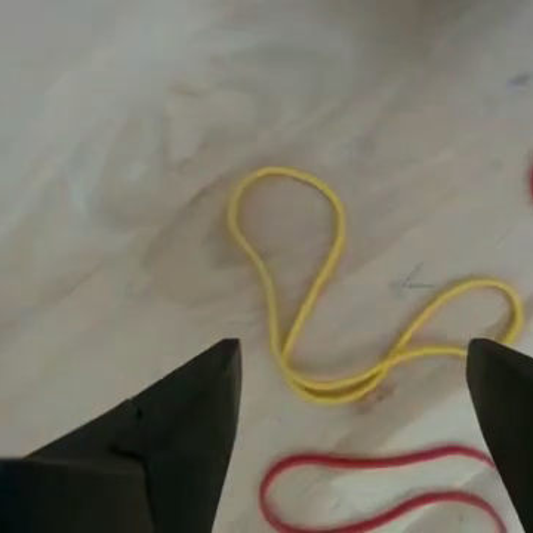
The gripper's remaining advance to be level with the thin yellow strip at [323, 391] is 4 cm.
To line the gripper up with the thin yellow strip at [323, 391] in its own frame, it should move 1 cm left and 4 cm down.
